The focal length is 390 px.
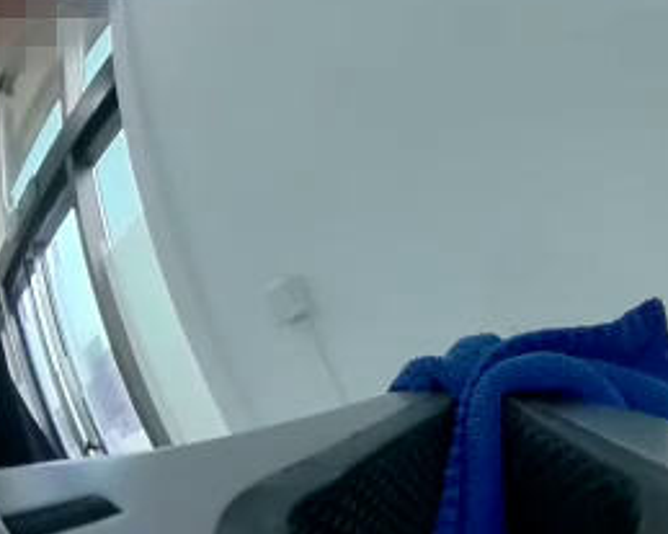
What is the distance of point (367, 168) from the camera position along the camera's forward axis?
761mm

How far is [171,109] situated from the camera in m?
1.077

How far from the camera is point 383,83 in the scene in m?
0.723

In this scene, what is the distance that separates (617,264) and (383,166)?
47.5 centimetres

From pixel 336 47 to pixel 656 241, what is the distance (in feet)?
2.453

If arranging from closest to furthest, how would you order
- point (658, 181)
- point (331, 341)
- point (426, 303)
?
1. point (658, 181)
2. point (426, 303)
3. point (331, 341)

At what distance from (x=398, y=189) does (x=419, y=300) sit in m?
0.216

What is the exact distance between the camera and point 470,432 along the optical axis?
0.097 meters

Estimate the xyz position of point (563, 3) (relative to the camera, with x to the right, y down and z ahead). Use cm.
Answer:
(38.4, -47.8, 51.2)

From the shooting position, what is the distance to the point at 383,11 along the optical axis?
70.7 cm

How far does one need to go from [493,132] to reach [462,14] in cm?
25.3

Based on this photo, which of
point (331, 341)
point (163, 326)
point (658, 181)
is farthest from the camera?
point (163, 326)

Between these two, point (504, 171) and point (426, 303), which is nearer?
point (504, 171)

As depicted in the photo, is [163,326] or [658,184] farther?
[163,326]

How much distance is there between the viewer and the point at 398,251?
74.4 centimetres

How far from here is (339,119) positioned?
78.5 centimetres

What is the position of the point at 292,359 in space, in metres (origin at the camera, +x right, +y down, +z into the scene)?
(-0.096, 0.207, 0.915)

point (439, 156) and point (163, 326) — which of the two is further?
point (163, 326)

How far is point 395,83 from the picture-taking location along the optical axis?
70.9 centimetres

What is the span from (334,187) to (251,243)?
0.839 feet

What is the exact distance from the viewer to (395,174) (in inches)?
28.72

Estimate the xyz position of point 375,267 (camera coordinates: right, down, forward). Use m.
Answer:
(0.079, 0.001, 0.775)

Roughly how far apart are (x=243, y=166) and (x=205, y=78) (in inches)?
11.53
